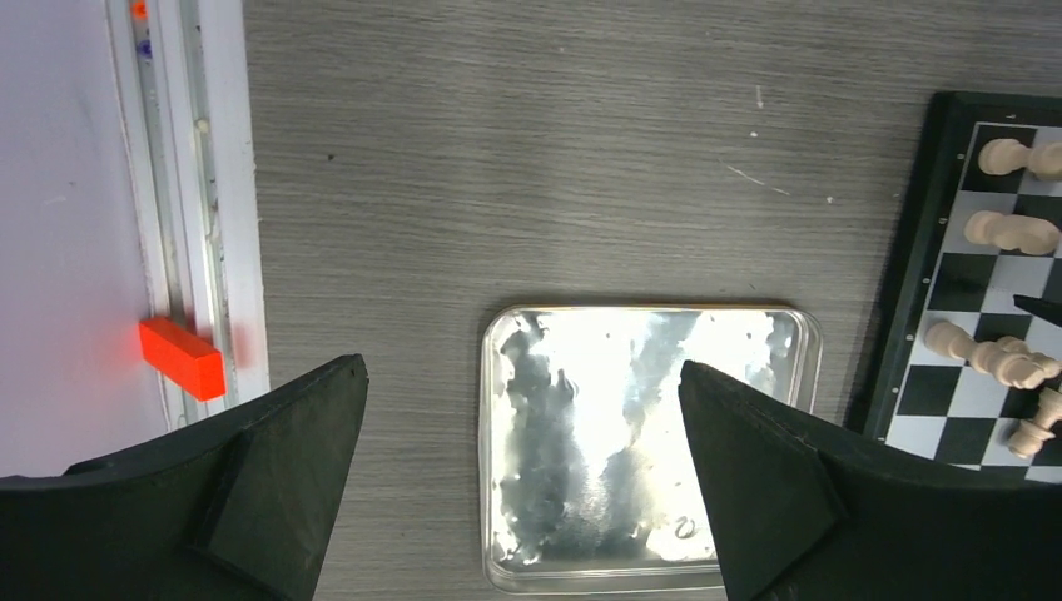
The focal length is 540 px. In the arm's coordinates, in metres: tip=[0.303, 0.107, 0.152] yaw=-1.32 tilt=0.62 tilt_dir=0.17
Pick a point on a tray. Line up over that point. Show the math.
Tray: at (595, 520)
Spot straight below the gripper: (509, 270)
Error right in the picture ≈ 0.052 m
Error up in the picture ≈ -0.157 m
Picture right, in the arm's axes = (cos(yaw), sin(yaw)) = (cos(-1.32), sin(-1.32)) = (0.248, -0.969)
Picture up, in the arm's axes = (-sin(yaw), cos(yaw)) = (0.969, 0.248)
Move = error right × picture right + error up × picture up = 0.052 × (0.248, -0.969) + (-0.157) × (0.969, 0.248) = (-0.139, -0.089) m
New position = tip + move = (0.303, 0.107) + (-0.139, -0.089) = (0.164, 0.018) m
Distance to move = √((-0.139)² + (-0.089)²) = 0.165 m
Lined up to begin with (within 0.02 m)? 0.165 ≥ 0.02, so no
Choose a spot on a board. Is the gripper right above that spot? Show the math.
Board: at (934, 407)
Spot straight below the gripper: (509, 270)
Error right in the picture ≈ 0.242 m
Error up in the picture ≈ -0.080 m
Picture right, in the arm's axes = (cos(yaw), sin(yaw)) = (cos(-1.32), sin(-1.32)) = (0.248, -0.969)
Picture up, in the arm's axes = (-sin(yaw), cos(yaw)) = (0.969, 0.248)
Move = error right × picture right + error up × picture up = 0.242 × (0.248, -0.969) + (-0.080) × (0.969, 0.248) = (-0.018, -0.254) m
New position = tip + move = (0.303, 0.107) + (-0.018, -0.254) = (0.285, -0.147) m
Distance to move = √((-0.018)² + (-0.254)²) = 0.255 m
Lined up (within 0.02 m)? 0.255 ≥ 0.02, so no
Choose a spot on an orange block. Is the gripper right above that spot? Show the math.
Orange block: at (182, 356)
Spot straight below the gripper: (509, 270)
Error right in the picture ≈ -0.174 m
Error up in the picture ≈ -0.044 m
Picture right, in the arm's axes = (cos(yaw), sin(yaw)) = (cos(-1.32), sin(-1.32)) = (0.248, -0.969)
Picture up, in the arm's axes = (-sin(yaw), cos(yaw)) = (0.969, 0.248)
Move = error right × picture right + error up × picture up = -0.174 × (0.248, -0.969) + (-0.044) × (0.969, 0.248) = (-0.086, 0.158) m
New position = tip + move = (0.303, 0.107) + (-0.086, 0.158) = (0.217, 0.265) m
Distance to move = √((-0.086)² + 0.158²) = 0.180 m
Lined up (within 0.02 m)? 0.180 ≥ 0.02, so no
